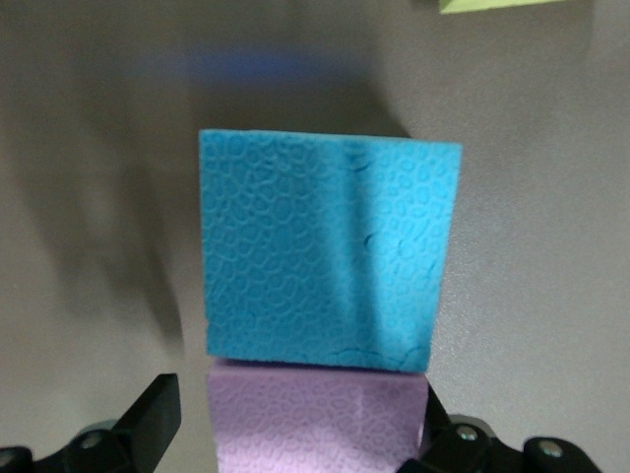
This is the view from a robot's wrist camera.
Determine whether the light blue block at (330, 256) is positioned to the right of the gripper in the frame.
Yep.
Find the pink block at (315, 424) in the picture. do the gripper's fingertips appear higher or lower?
Higher.
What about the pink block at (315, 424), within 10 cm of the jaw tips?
Yep.
